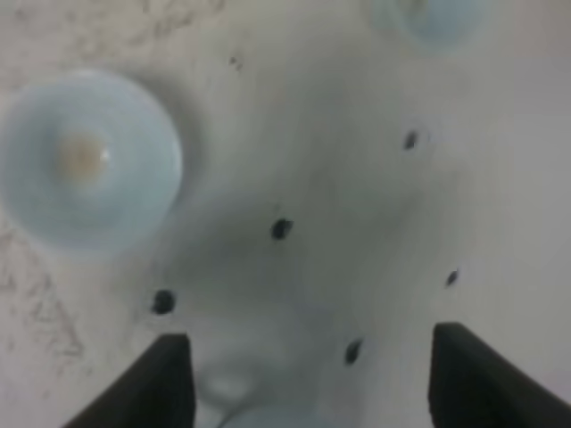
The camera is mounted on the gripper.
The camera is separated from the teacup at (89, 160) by 20 centimetres.
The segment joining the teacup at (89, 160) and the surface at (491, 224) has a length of 22 centimetres.
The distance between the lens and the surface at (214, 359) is 24 centimetres.
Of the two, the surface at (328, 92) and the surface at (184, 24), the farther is the surface at (328, 92).
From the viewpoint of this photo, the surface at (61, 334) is 21 centimetres away.
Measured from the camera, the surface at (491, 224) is 31 centimetres away.
